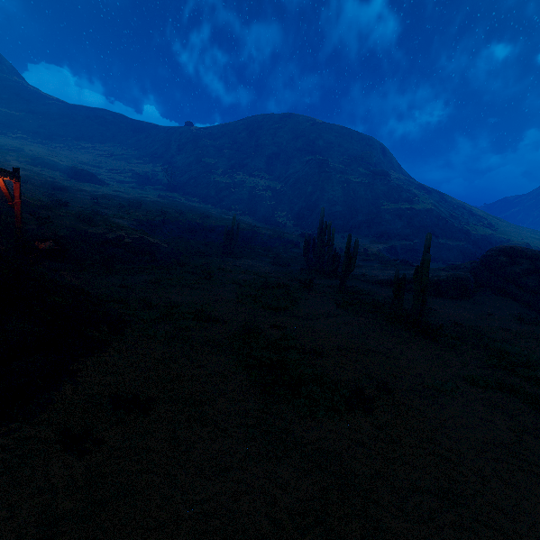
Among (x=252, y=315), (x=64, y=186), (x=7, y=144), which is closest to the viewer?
(x=252, y=315)

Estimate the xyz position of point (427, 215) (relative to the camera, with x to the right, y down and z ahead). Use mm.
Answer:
(29291, -10231, 53909)

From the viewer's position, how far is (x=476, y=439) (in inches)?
215

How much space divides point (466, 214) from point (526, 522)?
76.6 m

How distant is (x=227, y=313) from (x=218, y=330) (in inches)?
76.7

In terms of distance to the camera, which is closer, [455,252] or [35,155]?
[455,252]

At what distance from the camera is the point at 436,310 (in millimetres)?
15016

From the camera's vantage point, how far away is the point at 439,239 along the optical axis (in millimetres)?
48670

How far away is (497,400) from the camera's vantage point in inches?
272

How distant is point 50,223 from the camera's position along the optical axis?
57.4ft

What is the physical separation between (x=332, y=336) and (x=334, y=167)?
225 ft

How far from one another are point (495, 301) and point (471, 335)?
8520mm

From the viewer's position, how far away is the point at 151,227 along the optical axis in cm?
2993

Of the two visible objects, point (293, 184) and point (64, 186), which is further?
point (293, 184)

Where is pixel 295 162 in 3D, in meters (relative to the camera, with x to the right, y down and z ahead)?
(6.97, -29.74, 79.72)

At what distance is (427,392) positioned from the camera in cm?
697

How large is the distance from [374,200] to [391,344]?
54.5 meters

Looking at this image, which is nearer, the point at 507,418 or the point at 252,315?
the point at 507,418

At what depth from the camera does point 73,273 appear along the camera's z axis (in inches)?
595

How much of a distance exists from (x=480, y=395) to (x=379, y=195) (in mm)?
59787

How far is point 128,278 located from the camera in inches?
627

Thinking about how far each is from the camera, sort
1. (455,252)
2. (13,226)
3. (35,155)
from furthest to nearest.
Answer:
(35,155) → (455,252) → (13,226)

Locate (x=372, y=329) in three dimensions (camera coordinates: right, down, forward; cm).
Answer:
(400, 231, 1132)
